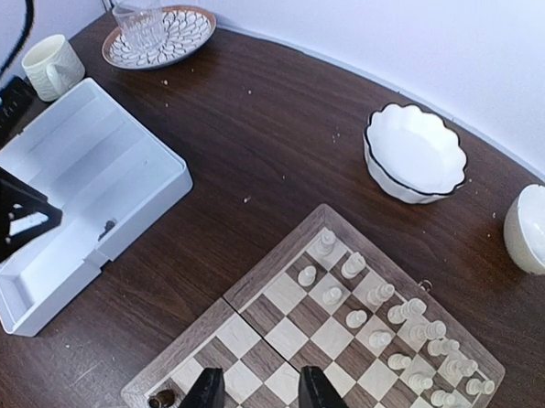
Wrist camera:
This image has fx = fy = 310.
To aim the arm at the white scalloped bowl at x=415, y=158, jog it 20.5cm right and 0.9cm up.
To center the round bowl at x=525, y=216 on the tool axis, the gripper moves 35.5cm right and 3.6cm down.
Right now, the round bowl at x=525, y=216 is 41.9cm from the gripper tips.
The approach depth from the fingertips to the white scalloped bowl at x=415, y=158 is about 30.4cm.
